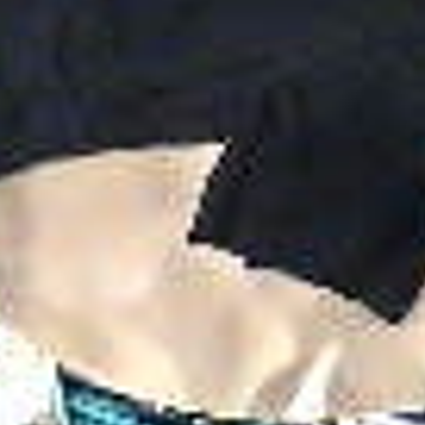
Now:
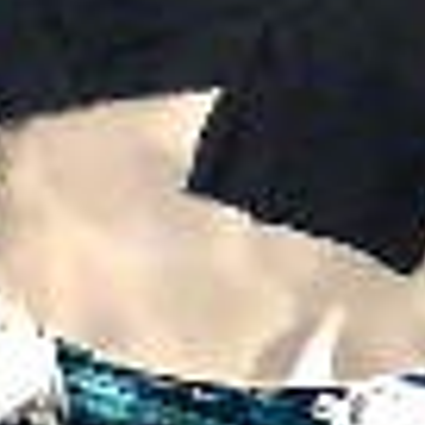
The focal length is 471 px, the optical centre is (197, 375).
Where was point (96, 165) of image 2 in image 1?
[102, 211]
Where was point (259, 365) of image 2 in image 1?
[256, 401]
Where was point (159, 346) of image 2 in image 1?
[161, 387]
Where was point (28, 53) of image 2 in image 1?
[34, 102]
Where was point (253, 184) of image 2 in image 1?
[253, 235]
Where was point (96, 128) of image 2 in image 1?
[103, 175]
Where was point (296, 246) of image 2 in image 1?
[294, 294]
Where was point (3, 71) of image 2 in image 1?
[9, 121]
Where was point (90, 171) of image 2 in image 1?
[96, 217]
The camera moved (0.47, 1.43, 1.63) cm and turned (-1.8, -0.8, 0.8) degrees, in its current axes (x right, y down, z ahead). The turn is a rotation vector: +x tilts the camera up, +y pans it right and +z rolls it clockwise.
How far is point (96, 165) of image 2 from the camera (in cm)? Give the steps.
In image 1: (102, 211)
Lens distortion: too large to triangulate
Estimated depth ≈ 32.1 cm
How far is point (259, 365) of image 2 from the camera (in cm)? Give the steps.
In image 1: (256, 401)
Lens distortion: small
With the camera's turn undone = (256, 401) rotated by (1.8, 0.8, -0.8) degrees = (263, 385)
Disparity in y = 385 - 365 = 20 px
Pixels from centre = 385 - 375 = 10 px
Depth = (focal length * move down - pixels from centre * move ahead) / disparity = (471 * 1.43 - 10 * 1.63) / 20 = (673.53 - 16.3) / 20 = 657.23 / 20 = 32.9 cm
